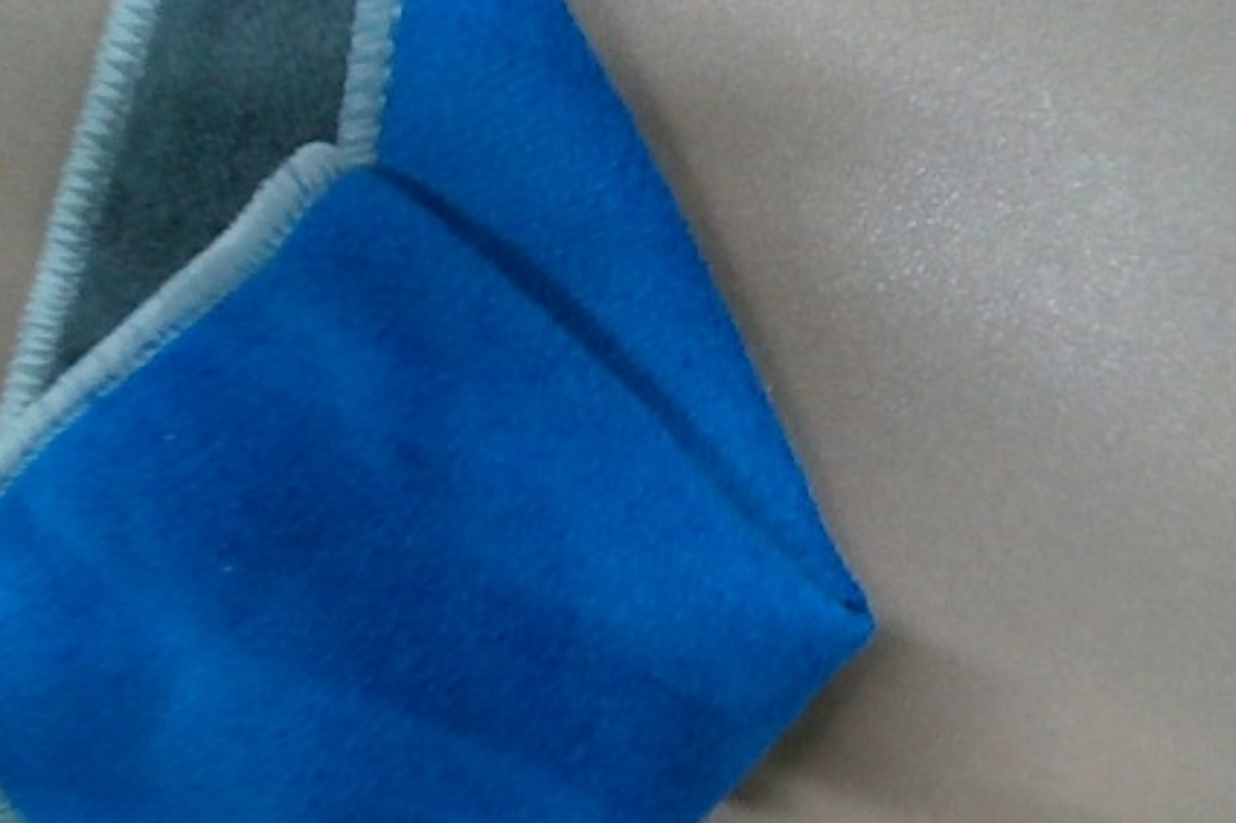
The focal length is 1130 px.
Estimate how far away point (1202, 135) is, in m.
0.153
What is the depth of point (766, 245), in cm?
16.2
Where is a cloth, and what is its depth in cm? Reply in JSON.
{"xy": [388, 617], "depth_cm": 17.2}
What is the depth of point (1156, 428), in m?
0.162
